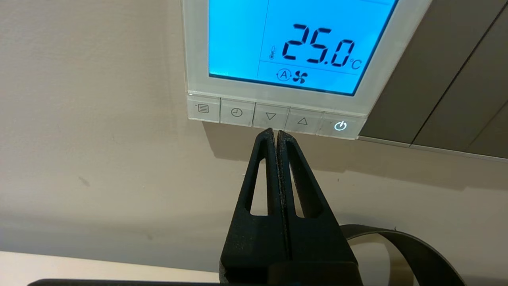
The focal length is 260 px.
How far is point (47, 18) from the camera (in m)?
0.11
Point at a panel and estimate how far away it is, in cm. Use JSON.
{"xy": [381, 79], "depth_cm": 10.7}
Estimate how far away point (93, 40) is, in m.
0.12
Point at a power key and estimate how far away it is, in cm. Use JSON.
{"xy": [340, 126], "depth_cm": 12.4}
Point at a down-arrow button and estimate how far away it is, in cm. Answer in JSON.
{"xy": [270, 116], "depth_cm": 12.2}
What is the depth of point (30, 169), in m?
0.19
